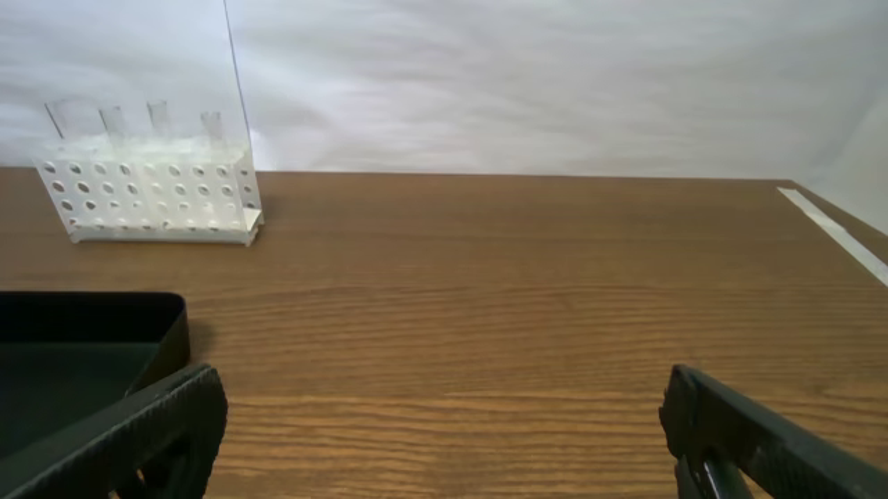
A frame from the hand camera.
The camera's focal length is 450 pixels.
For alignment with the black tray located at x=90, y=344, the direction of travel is left.
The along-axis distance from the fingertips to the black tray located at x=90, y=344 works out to 15 centimeters.
